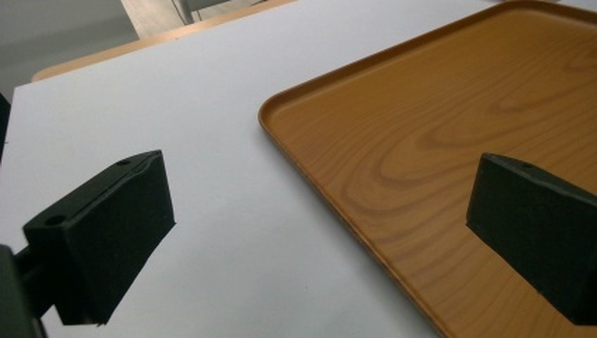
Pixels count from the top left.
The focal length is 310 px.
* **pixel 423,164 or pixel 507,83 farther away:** pixel 507,83
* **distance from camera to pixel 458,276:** 16.0 cm
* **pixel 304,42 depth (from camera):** 37.7 cm
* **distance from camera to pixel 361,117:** 26.0 cm
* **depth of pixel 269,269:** 17.7 cm
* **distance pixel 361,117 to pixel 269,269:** 14.9 cm
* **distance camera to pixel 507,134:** 22.8 cm
